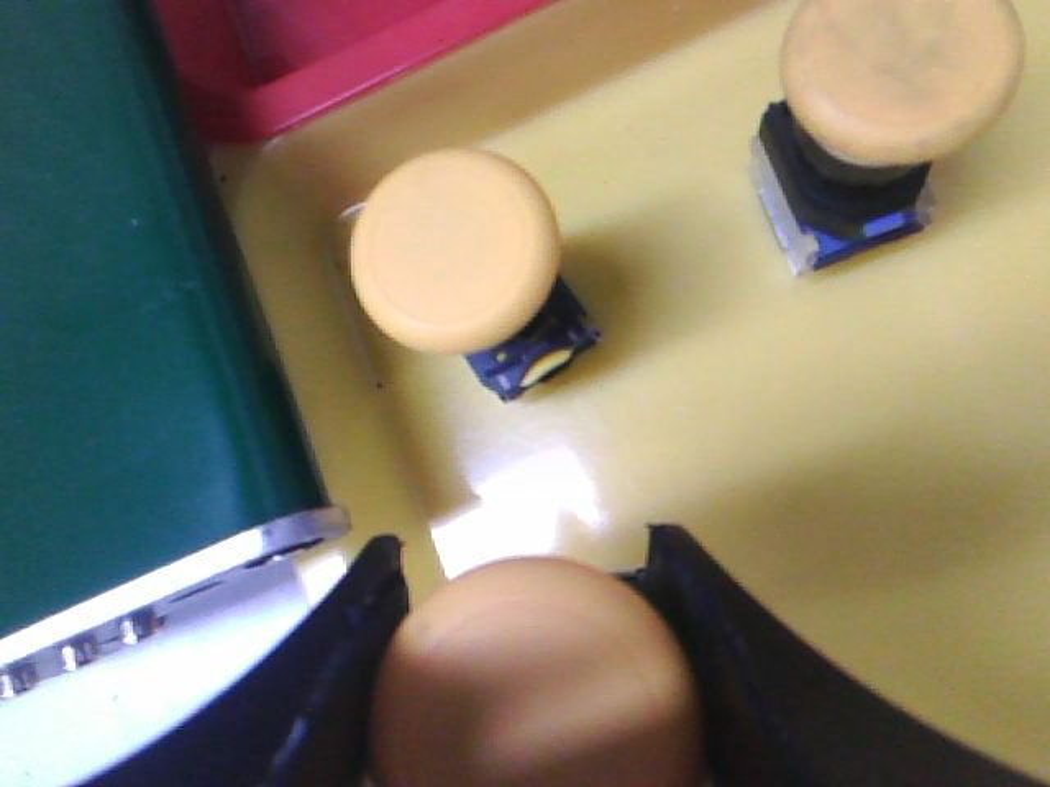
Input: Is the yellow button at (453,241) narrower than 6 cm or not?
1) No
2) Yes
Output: 2
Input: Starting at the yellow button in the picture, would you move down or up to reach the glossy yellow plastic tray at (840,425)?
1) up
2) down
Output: 2
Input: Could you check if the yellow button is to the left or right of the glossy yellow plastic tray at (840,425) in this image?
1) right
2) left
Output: 2
